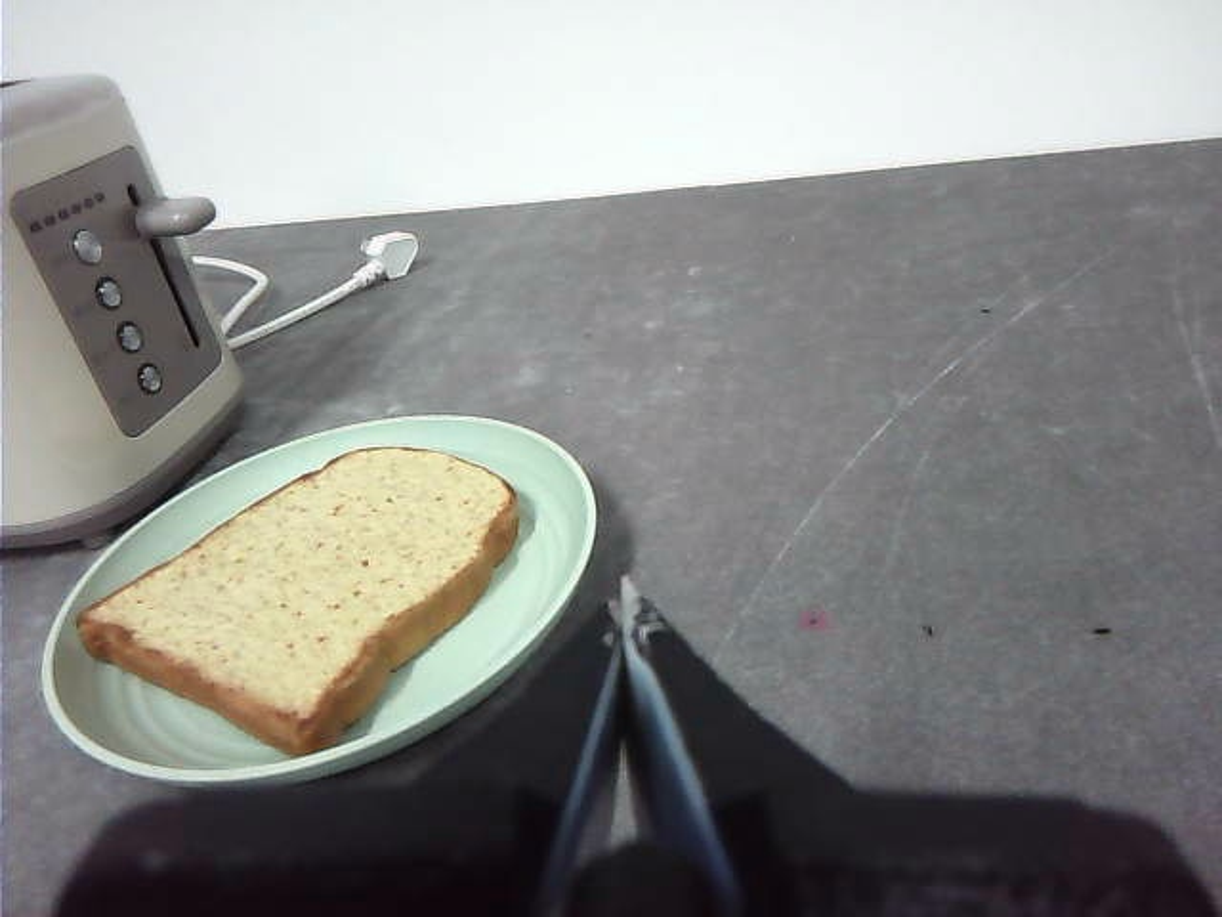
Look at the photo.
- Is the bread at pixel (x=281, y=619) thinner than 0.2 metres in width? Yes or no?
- yes
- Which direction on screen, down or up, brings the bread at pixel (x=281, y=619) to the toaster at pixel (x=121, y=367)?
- up
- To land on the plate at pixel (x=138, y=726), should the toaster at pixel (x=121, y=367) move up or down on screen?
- down
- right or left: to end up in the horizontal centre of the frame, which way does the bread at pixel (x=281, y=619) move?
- right
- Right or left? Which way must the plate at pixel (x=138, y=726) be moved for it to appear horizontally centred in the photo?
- right
